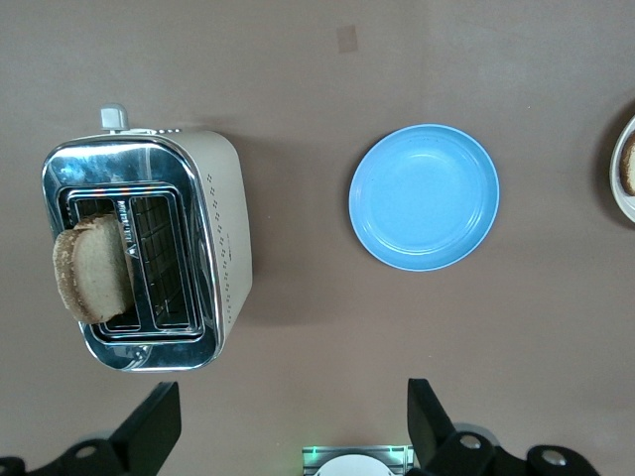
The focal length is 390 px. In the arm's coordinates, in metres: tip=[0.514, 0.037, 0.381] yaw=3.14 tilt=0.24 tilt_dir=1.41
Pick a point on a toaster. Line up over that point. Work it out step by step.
Toaster: pixel (149, 263)
Spot straight below the gripper: (323, 196)
Error right in the picture ≈ -0.171 m
Error up in the picture ≈ -0.028 m
Picture right, in the arm's axes = (cos(yaw), sin(yaw)) = (cos(3.14), sin(3.14)) = (-1.000, 0.002)
Picture up, in the arm's axes = (-sin(yaw), cos(yaw)) = (-0.002, -1.000)
Move = error right × picture right + error up × picture up = -0.171 × (-1.000, 0.002) + (-0.028) × (-0.002, -1.000) = (0.171, 0.028) m
Goal = tip + move = (0.514, 0.037) + (0.171, 0.028) = (0.685, 0.065) m
Distance to move = √(0.171² + 0.028²) = 0.173 m
Already lined up (within 0.02 m)? 0.173 ≥ 0.02, so no
